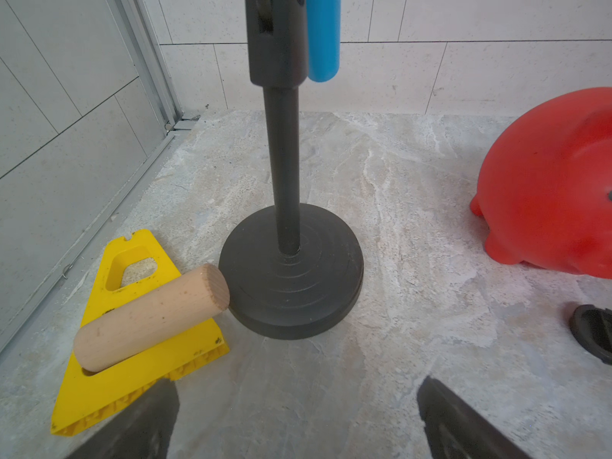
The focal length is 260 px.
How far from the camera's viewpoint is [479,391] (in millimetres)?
144

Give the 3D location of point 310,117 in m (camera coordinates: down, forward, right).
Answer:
(-0.141, 0.353, 0.005)

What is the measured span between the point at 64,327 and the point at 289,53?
0.722ft

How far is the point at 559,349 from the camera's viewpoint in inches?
6.22

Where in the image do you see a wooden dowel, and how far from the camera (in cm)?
[153,318], 14.0 cm

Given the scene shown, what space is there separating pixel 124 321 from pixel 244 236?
0.092 m

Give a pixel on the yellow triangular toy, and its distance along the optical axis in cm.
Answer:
(121,385), 13.6 cm

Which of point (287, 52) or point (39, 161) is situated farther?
point (39, 161)

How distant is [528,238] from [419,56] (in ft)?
0.889

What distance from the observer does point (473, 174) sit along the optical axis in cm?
26.5

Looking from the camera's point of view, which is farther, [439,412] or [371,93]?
[371,93]

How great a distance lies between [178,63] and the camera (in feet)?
1.232

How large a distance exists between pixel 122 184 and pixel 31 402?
0.783 feet

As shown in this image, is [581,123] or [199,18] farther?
[199,18]

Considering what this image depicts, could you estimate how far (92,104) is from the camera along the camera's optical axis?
286mm

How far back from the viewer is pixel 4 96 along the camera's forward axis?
0.696 feet

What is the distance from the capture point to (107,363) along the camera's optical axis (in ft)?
0.458

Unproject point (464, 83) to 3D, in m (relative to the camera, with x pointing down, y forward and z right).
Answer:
(-0.177, 0.350, 0.206)

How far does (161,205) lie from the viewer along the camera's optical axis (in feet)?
0.822
